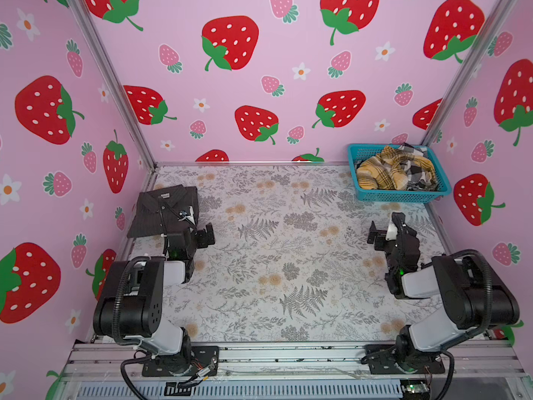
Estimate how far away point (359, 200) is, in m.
1.107
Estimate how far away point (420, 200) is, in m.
1.074
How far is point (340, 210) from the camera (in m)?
1.083
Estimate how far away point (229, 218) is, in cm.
105.5
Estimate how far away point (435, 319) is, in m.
0.571
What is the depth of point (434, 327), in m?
0.577
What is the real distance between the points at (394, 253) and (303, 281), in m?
0.298
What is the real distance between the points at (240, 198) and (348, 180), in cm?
46.2
